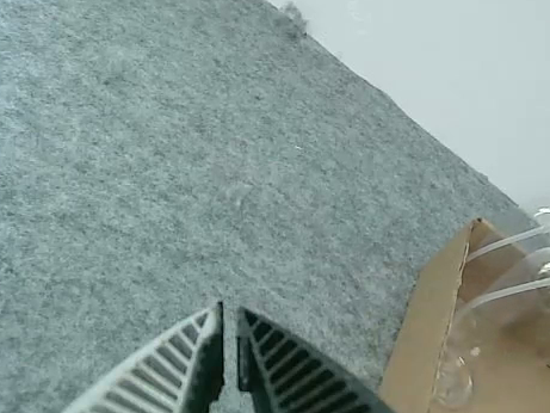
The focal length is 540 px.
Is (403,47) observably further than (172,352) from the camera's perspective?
Yes

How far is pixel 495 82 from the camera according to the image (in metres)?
0.485

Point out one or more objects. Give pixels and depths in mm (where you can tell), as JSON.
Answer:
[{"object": "box", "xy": [431, 341]}, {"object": "white wall", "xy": [526, 54], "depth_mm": 460}]

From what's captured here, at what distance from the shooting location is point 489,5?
0.453m

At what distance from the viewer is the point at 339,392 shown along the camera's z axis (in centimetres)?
10.3

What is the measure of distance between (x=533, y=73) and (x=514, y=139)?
0.062 metres

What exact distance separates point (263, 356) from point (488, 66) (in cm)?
43.7

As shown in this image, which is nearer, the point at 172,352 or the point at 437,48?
the point at 172,352

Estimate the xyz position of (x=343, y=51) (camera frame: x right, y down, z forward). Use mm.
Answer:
(65, -147, 524)

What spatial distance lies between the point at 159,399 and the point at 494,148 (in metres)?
0.484

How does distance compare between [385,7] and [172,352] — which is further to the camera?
[385,7]

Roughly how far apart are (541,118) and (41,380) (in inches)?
17.71

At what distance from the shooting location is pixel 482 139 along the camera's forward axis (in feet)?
1.691

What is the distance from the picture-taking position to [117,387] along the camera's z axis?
0.335 feet

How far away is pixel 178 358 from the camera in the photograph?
0.369 ft

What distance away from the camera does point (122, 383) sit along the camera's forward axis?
0.340ft

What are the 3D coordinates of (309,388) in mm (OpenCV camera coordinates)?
(7, 37, 107)

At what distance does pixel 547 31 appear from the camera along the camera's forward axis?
44.3 cm
